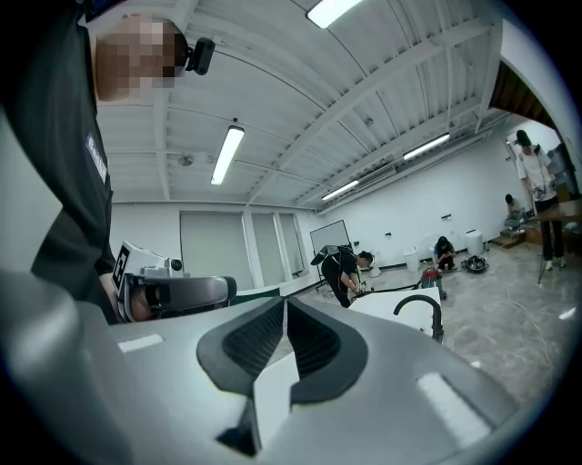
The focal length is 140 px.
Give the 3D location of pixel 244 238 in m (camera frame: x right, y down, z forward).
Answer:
(-1.204, 0.254, 3.657)

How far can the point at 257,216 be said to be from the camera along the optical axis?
408.1 cm

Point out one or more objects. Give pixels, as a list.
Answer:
- faucet (437, 316)

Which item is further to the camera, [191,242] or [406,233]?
[406,233]

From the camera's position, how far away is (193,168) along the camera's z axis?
6.763 ft

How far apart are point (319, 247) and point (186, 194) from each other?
12.140ft

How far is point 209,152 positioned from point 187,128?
0.546 m

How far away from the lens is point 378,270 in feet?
11.808

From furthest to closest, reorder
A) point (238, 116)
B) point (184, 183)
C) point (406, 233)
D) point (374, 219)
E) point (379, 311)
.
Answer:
point (374, 219) > point (406, 233) > point (184, 183) > point (238, 116) > point (379, 311)

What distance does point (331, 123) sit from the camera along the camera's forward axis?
5.290ft

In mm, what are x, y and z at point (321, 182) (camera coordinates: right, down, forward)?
(949, -1347, 3750)

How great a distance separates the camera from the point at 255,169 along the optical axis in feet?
8.635

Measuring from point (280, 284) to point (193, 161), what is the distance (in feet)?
11.594

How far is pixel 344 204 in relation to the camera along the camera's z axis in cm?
496.4

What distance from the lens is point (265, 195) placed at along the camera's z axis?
12.688 feet

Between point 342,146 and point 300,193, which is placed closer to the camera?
point 342,146

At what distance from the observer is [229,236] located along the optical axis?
3.426 meters

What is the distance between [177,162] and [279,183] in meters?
2.255
